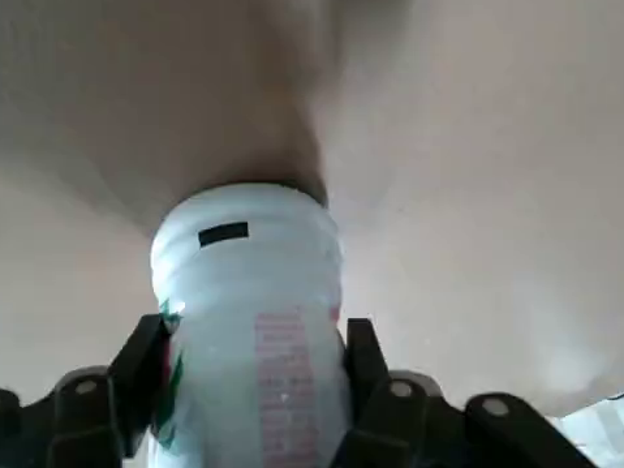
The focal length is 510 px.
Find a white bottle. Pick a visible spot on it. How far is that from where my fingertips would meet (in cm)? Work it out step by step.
Where the fingertips would meet: at (259, 338), depth ~ 15.6 cm
White bottle: at (245, 257), depth ~ 14.1 cm
Forward = object depth - fingertip depth = 14.1 - 15.6 = -1.5 cm
Right of the fingertips ~ -0.3 cm
Down from the fingertips ~ -2.7 cm
Total distance = sqrt(forward**2 + right**2 + down**2) = sqrt((-1.5)**2 + (-0.3)**2 + (-2.7)**2) = 3.1 cm
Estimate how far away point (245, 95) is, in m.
0.123
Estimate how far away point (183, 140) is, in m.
0.133
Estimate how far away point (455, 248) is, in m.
0.215
